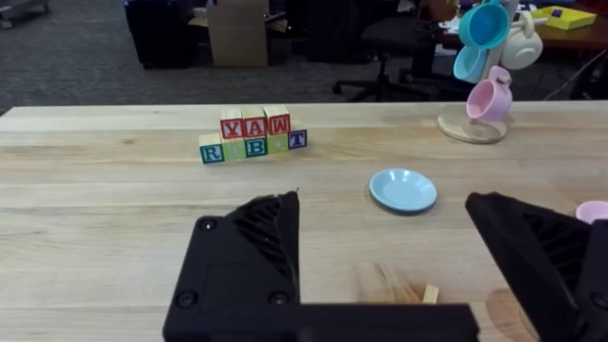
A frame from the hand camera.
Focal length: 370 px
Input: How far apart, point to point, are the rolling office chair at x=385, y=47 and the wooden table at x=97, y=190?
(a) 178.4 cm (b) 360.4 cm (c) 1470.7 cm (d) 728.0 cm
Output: a
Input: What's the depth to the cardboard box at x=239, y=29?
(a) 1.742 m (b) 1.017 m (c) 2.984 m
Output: c
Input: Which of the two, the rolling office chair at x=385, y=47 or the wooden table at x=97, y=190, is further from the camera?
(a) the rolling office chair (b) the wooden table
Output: a
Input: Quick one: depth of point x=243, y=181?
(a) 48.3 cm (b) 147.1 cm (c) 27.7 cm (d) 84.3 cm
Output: a
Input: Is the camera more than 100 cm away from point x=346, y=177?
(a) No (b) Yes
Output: a
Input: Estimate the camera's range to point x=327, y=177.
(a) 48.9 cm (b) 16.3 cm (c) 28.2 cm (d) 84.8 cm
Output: a
